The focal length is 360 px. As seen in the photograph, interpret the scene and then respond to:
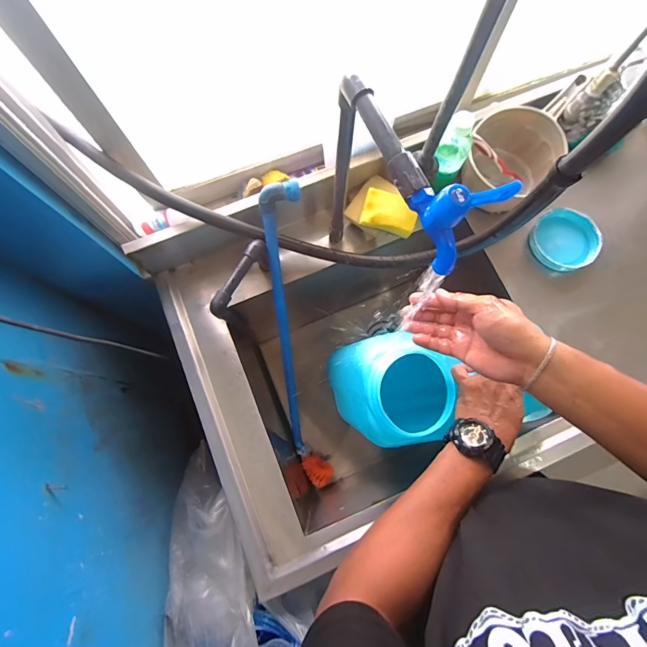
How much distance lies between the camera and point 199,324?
681 mm

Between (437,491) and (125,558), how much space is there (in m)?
0.485

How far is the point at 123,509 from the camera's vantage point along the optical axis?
589 mm

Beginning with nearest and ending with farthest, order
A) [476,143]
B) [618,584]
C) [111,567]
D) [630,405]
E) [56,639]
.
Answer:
[618,584] → [630,405] → [56,639] → [111,567] → [476,143]

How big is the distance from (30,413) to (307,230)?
0.545 m

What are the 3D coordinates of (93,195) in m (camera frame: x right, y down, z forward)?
(-0.367, -0.204, 0.576)

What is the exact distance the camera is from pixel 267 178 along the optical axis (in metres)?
0.747

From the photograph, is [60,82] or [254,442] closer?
[60,82]

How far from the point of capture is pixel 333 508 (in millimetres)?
891

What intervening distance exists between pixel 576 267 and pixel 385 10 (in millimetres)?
575

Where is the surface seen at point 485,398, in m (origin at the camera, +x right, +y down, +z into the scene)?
(0.212, 0.097, 0.472)

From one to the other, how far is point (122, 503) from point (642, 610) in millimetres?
653

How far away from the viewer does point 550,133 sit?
2.152 feet

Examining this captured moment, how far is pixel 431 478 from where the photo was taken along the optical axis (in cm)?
42.4

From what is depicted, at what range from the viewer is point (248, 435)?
61.9 cm

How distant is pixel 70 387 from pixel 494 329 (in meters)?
0.635

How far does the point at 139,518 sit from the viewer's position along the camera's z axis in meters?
0.615

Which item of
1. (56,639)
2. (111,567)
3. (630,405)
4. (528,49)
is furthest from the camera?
(528,49)

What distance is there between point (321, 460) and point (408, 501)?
520 millimetres

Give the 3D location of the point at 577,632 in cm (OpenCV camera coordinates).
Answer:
(16.0, 19.4, 22.7)

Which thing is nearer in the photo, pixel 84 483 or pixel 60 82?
pixel 60 82

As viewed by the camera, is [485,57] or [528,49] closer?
[485,57]

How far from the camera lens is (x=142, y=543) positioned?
0.597m
